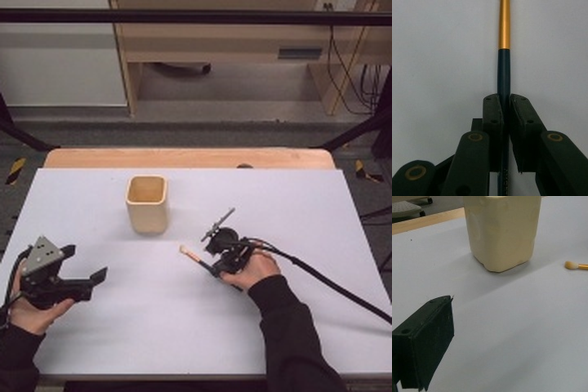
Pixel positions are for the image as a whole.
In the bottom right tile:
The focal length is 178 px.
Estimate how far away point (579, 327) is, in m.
0.20
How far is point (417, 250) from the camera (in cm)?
30.2
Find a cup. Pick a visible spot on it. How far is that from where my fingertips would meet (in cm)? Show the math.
Where the fingertips would meet: at (521, 306), depth ≈ 11.4 cm
Cup: at (503, 230), depth ≈ 21.0 cm
Ahead = object depth − fingertip depth = 21.0 − 11.4 = 9.6 cm
Right of the fingertips ≈ -1.3 cm
Down from the fingertips ≈ -8.3 cm
Distance = √(ahead² + right² + down²) = √(9.6² + (-1.3)² + (-8.3)²) = 12.8 cm
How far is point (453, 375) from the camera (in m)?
0.17
